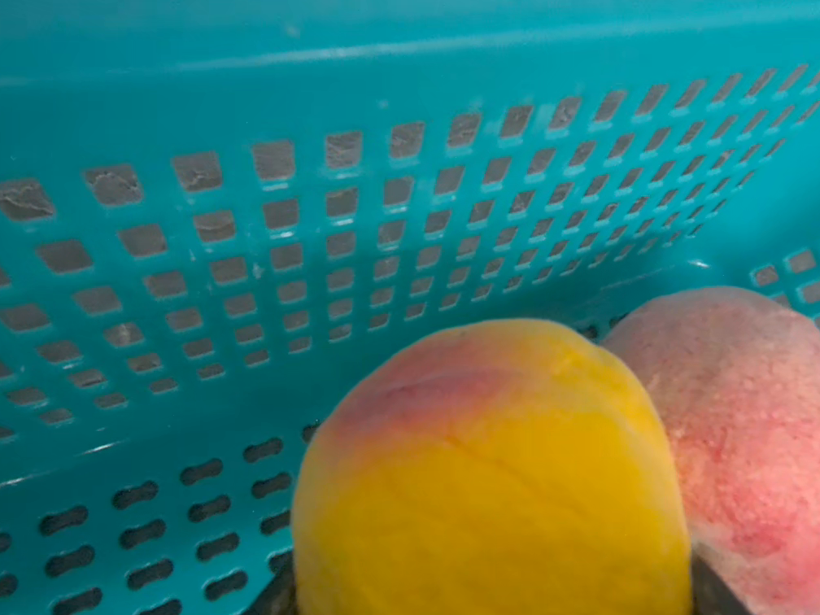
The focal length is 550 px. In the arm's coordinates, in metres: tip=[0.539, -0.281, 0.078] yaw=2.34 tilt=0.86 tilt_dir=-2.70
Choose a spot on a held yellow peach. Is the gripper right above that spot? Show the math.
Held yellow peach: pixel (491, 498)
Going straight down, the gripper lands at: (490, 583)
Offset right in the picture ≈ -0.009 m
Offset up in the picture ≈ 0.013 m
Picture right, in the arm's axes = (cos(yaw), sin(yaw)) = (cos(2.34), sin(2.34)) = (-0.696, 0.718)
Picture up, in the arm's axes = (-sin(yaw), cos(yaw)) = (-0.718, -0.696)
Move = offset right × picture right + offset up × picture up = -0.009 × (-0.696, 0.718) + 0.013 × (-0.718, -0.696) = (-0.003, -0.016) m
Target = tip + move = (0.539, -0.281) + (-0.003, -0.016) = (0.536, -0.297) m
Length of the move = √((-0.003)² + (-0.016)²) = 0.016 m
Lined up (within 0.02 m)? 0.016 < 0.02, so yes
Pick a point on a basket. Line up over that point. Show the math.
Basket: pixel (475, 8)
Going straight down, the gripper lands at: (490, 583)
Offset right in the picture ≈ -0.016 m
Offset up in the picture ≈ 0.078 m
Picture right, in the arm's axes = (cos(yaw), sin(yaw)) = (cos(2.34), sin(2.34)) = (-0.696, 0.718)
Picture up, in the arm's axes = (-sin(yaw), cos(yaw)) = (-0.718, -0.696)
Move = offset right × picture right + offset up × picture up = -0.016 × (-0.696, 0.718) + 0.078 × (-0.718, -0.696) = (-0.045, -0.066) m
Target = tip + move = (0.539, -0.281) + (-0.045, -0.066) = (0.494, -0.347) m
Length of the move = √((-0.045)² + (-0.066)²) = 0.080 m
Lined up before moving (within 0.02 m)? 0.080 ≥ 0.02, so no
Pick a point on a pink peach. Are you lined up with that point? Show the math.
Pink peach: pixel (788, 457)
Going straight down, the gripper lands at: (490, 583)
Offset right in the picture ≈ 0.067 m
Offset up in the picture ≈ 0.019 m
Picture right, in the arm's axes = (cos(yaw), sin(yaw)) = (cos(2.34), sin(2.34)) = (-0.696, 0.718)
Picture up, in the arm's axes = (-sin(yaw), cos(yaw)) = (-0.718, -0.696)
Move = offset right × picture right + offset up × picture up = 0.067 × (-0.696, 0.718) + 0.019 × (-0.718, -0.696) = (-0.060, 0.035) m
Target = tip + move = (0.539, -0.281) + (-0.060, 0.035) = (0.479, -0.246) m
Length of the move = √((-0.060)² + 0.035²) = 0.069 m
Lined up (within 0.02 m)? 0.069 ≥ 0.02, so no
